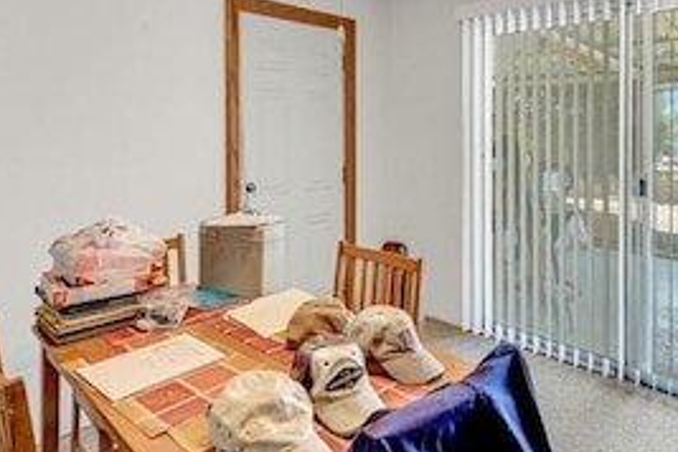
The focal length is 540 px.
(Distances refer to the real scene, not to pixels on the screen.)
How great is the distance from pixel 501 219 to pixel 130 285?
88.0 inches

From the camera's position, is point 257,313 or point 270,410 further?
point 257,313

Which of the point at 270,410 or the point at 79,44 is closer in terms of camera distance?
the point at 270,410

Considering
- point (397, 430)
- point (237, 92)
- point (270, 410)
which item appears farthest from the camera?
point (237, 92)

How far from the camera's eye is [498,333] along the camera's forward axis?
3420mm

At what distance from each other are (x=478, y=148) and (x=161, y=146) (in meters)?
1.86

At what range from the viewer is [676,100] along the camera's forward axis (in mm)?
2352

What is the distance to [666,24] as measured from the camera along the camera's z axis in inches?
91.5

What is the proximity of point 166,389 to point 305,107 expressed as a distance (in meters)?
2.32

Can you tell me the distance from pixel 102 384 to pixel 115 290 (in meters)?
0.41

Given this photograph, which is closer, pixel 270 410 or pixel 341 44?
pixel 270 410

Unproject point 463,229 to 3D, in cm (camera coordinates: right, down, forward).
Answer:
(82, -2, 343)

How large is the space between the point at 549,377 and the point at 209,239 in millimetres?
2004

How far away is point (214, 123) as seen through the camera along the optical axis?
2.90 meters

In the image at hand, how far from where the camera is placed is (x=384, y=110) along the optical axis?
3.81 meters

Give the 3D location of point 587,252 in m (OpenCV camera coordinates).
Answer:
(1.35, 0.11, 2.86)

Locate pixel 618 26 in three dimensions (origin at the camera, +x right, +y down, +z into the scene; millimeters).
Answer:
(1425, -1021, 2477)

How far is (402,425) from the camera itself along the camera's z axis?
820mm

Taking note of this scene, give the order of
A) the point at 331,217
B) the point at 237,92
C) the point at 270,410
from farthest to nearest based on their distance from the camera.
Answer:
the point at 331,217 > the point at 237,92 > the point at 270,410

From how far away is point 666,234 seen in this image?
2537 millimetres

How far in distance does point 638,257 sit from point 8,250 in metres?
2.87

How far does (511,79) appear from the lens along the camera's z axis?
3.02m

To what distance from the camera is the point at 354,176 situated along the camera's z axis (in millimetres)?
3666
